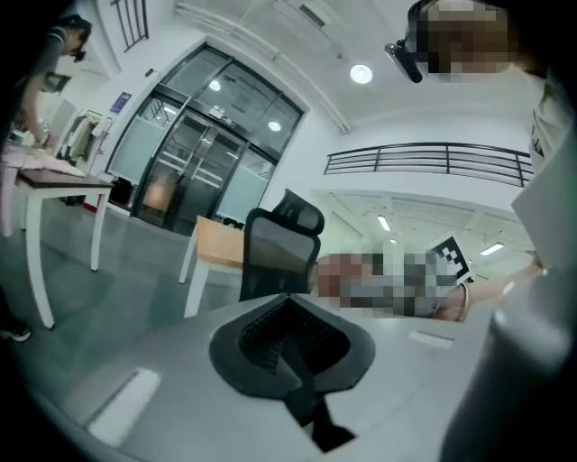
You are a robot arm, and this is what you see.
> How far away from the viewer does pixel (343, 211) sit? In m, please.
Close to 4.92 meters.
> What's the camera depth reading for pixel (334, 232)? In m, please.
It's roughly 5.01 meters from the lens.
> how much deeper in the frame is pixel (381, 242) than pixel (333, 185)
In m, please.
Looks like 2.20 meters.
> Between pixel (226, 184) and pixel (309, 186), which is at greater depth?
Pixel (309, 186) lies farther out.
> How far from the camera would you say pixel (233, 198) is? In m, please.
It's 2.97 meters away.
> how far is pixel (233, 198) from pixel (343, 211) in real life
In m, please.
The distance is about 3.85 meters.
